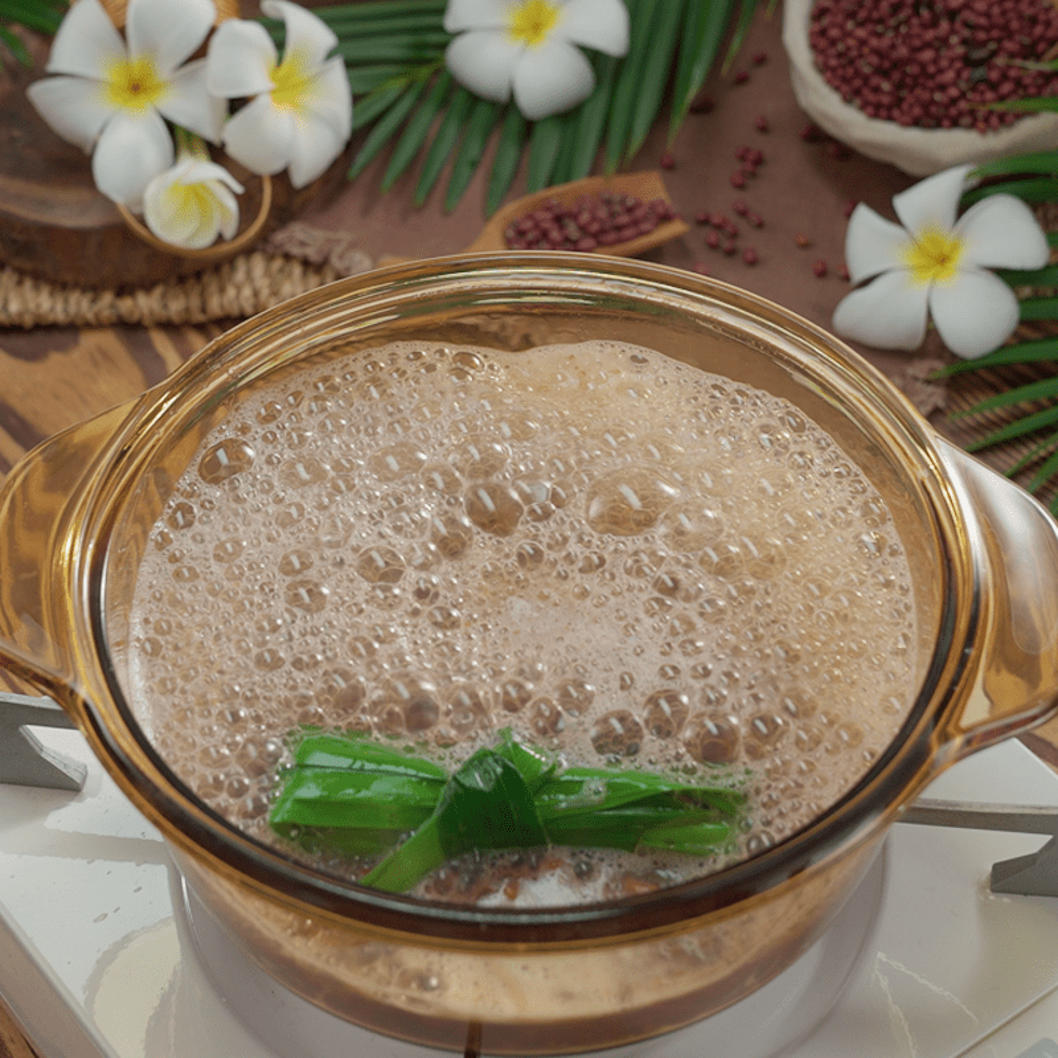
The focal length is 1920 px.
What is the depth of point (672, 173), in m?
0.723
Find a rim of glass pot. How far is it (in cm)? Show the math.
Position in the image: (515, 922)
Edge pixels: (85, 585), (964, 664)
Apparent size = √((964 - 85)² + (664 - 585)²) = 883 px
Actual size ≈ 19.0 cm
Depth = focal length × actual size / apparent size = 1920 × 19.0 / 883 = 41.3 cm
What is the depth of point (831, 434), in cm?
49.4
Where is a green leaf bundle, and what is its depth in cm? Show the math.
Position in the image: (484, 804)
Edge pixels: (278, 800), (742, 812)
Apparent size = √((742 - 278)² + (812 - 800)²) = 464 px
Actual size ≈ 10.7 cm
Depth = focal length × actual size / apparent size = 1920 × 10.7 / 464 = 44.3 cm
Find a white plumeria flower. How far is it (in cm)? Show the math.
Position in the image: (936, 269)
Edge pixels: (833, 316), (1037, 224)
Apparent size = √((1037 - 833)² + (316 - 224)²) = 224 px
Actual size ≈ 7.9 cm
Depth = focal length × actual size / apparent size = 1920 × 7.9 / 224 = 67.7 cm
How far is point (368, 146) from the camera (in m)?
0.715
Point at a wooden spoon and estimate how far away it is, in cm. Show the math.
Position in the image: (571, 196)
Edge pixels: (378, 262), (669, 201)
Apparent size = √((669 - 378)² + (262 - 201)²) = 297 px
Actual size ≈ 10.9 cm
Depth = focal length × actual size / apparent size = 1920 × 10.9 / 297 = 70.5 cm
